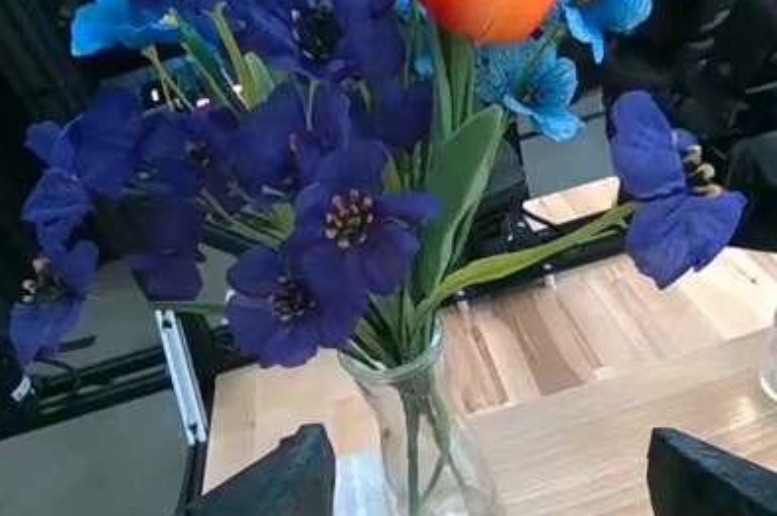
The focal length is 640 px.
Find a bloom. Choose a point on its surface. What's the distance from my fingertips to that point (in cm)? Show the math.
Where the fingertips would meet: pixel (505, 450), depth ≈ 10.9 cm
Bloom: pixel (286, 322), depth ≈ 15.9 cm
Ahead = object depth - fingertip depth = 15.9 - 10.9 = 5.0 cm
Right of the fingertips ≈ -4.9 cm
Down from the fingertips ≈ -2.3 cm
Straight-line distance = sqrt(ahead^2 + right^2 + down^2) = sqrt(5.0^2 + (-4.9)^2 + (-2.3)^2) = 7.4 cm
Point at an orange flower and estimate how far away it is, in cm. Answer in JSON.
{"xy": [494, 14], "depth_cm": 13.6}
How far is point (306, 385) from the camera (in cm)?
72.2
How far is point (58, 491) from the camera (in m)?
1.888
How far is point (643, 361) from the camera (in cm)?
63.2
